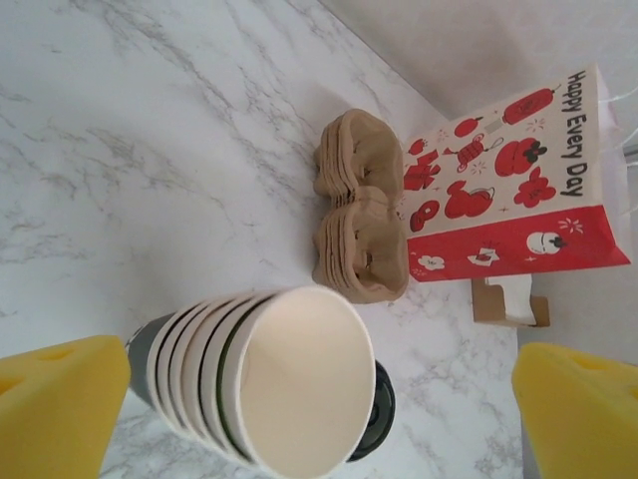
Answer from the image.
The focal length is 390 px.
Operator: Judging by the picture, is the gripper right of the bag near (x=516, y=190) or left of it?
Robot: Left.
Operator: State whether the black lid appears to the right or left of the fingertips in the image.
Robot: Right.
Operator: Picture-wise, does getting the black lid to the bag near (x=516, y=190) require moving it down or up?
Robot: Up.
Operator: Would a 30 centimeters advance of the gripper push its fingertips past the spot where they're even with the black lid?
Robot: Yep.
